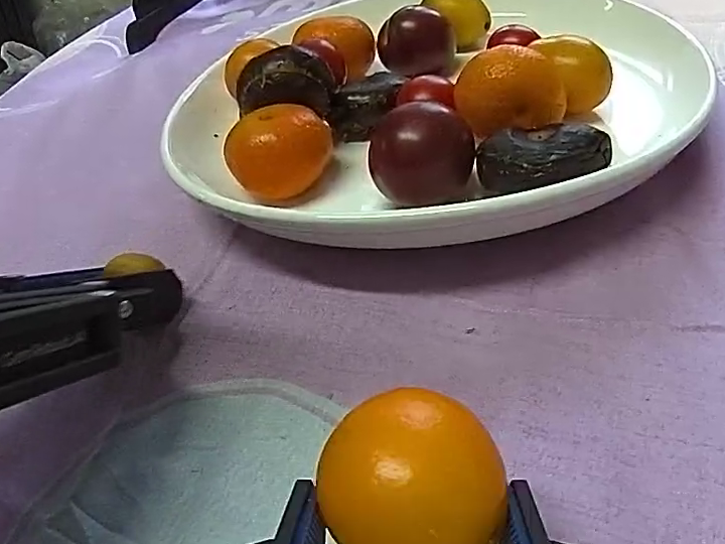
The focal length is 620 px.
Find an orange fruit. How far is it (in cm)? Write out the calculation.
Position in the image: (412, 486)
Edge pixels: (318, 462), (506, 514)
Apparent span = sqrt((506 - 318)^2 + (514 - 462)^2) = 195 px
Actual span ≈ 3.6 cm
Depth = focal length * actual span / apparent span = 620 * 3.6 / 195 = 11.4 cm
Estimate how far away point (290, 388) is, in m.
0.192
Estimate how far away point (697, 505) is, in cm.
14.4
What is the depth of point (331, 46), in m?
0.277
